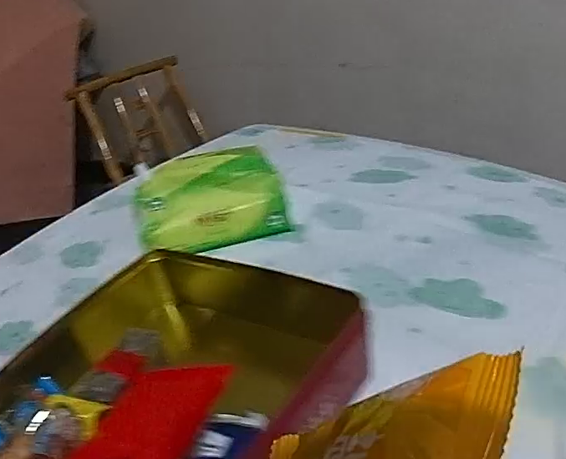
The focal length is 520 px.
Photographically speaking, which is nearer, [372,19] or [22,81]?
[372,19]

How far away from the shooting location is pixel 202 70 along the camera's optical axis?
1.799 m

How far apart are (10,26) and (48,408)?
217.9 centimetres

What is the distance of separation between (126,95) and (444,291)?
64.39 inches

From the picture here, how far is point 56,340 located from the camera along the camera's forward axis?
12.01 inches

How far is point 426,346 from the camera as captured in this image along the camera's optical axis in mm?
306

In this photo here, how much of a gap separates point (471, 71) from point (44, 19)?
1.714 metres

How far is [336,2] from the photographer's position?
1.339m

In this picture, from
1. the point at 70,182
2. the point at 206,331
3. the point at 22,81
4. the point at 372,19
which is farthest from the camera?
the point at 70,182

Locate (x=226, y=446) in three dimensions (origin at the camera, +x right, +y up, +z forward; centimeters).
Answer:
(-2.9, -10.5, 23.5)

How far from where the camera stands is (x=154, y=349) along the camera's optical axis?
292mm

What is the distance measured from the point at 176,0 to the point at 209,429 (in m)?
1.811

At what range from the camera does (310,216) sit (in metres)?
0.487

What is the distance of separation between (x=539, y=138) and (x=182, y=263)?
40.51 inches

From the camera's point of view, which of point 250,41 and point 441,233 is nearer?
point 441,233

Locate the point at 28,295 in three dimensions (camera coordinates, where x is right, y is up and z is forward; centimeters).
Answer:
(-24.7, -4.9, 45.5)

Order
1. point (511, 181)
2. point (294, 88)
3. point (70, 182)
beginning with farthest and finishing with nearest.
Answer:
point (70, 182)
point (294, 88)
point (511, 181)

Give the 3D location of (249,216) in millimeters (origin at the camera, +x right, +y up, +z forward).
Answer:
(-29, 12, 445)

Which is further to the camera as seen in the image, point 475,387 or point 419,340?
point 419,340

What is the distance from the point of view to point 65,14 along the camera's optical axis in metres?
1.952

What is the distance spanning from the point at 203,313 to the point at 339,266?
112mm

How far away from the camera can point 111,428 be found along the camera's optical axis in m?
0.214

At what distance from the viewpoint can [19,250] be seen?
1.814ft
